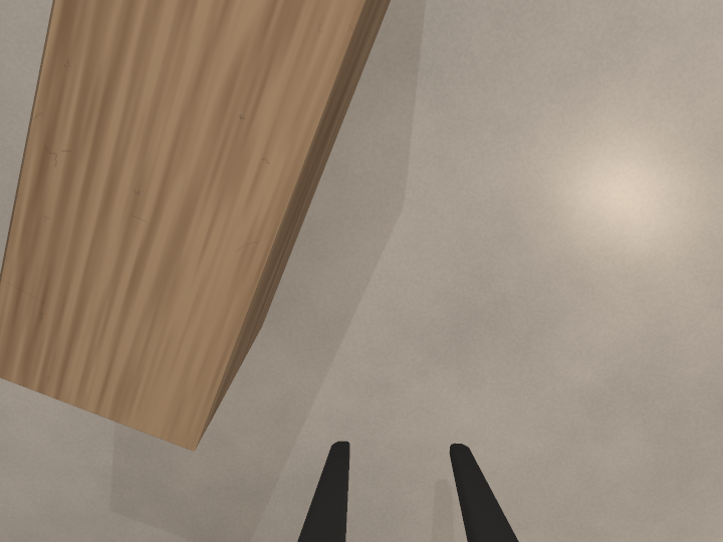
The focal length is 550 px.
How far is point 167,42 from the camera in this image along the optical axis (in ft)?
0.252

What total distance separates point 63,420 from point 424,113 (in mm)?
140

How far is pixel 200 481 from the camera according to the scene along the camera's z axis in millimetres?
173

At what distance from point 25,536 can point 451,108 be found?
19.5 cm

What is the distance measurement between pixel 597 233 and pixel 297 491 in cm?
11.7

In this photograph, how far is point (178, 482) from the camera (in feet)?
0.568

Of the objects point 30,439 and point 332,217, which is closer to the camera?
point 332,217

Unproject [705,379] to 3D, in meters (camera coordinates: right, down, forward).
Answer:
(0.094, 0.030, 0.150)

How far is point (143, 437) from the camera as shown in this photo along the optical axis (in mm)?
168

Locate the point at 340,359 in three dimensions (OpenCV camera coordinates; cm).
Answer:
(-0.6, 2.5, 15.5)

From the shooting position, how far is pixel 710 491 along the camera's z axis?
0.162 m

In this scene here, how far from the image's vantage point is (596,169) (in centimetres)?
13.3

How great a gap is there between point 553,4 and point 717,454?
132mm

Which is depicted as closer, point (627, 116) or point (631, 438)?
point (627, 116)

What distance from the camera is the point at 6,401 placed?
167 mm

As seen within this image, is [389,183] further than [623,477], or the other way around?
[623,477]

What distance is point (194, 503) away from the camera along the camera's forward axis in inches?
6.92

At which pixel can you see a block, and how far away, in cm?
(168, 195), 8.4 cm
